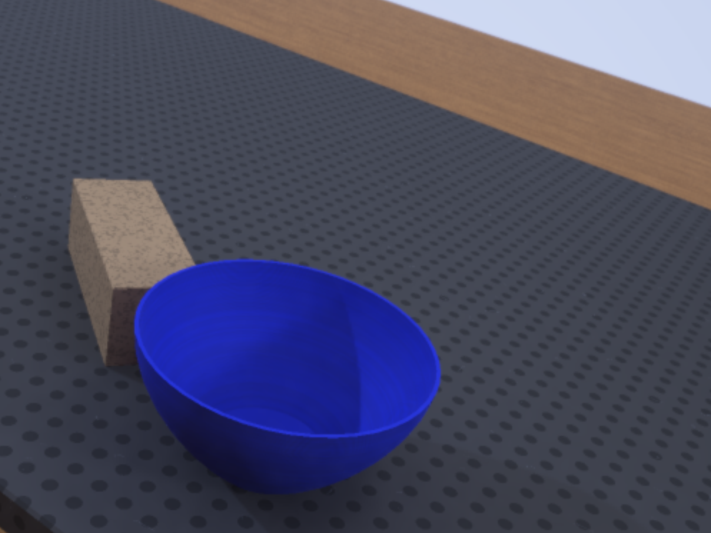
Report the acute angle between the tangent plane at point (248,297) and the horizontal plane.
about 69°

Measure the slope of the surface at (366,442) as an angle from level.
about 83°

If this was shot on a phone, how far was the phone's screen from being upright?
about 27°

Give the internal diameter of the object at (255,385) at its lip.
about 16 cm

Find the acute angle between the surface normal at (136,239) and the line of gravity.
about 0°

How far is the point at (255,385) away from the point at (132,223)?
about 15 cm

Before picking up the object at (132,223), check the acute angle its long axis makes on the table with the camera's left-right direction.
about 65°

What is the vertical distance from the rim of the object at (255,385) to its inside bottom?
about 8 cm

